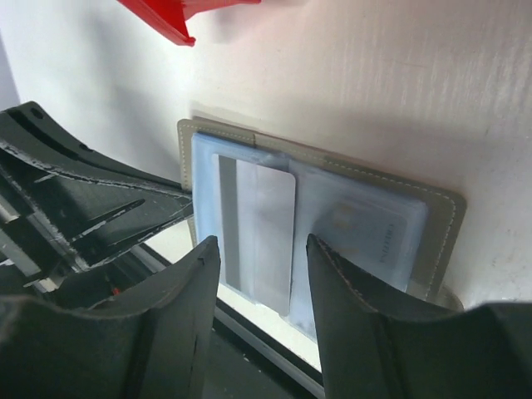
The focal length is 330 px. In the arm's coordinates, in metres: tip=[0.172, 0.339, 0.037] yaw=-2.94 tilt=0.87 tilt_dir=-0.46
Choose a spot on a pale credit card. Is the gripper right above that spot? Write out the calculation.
Pale credit card: at (264, 229)
Where the gripper would land: (294, 226)
Gap right in the picture ≈ -0.020 m
Gap up in the picture ≈ -0.008 m
Picture right, in the arm's axes = (cos(yaw), sin(yaw)) = (cos(-2.94), sin(-2.94)) = (-0.980, -0.200)
Picture up, in the arm's axes = (-sin(yaw), cos(yaw)) = (0.200, -0.980)
Move = gap right * picture right + gap up * picture up = -0.020 * (-0.980, -0.200) + (-0.008) * (0.200, -0.980) = (0.018, 0.012) m
Target = tip + move = (0.172, 0.339) + (0.018, 0.012) = (0.190, 0.351) m
Distance to move = sqrt(0.018^2 + 0.012^2) = 0.022 m
Lined up (within 0.02 m)? 0.022 >= 0.02, so no
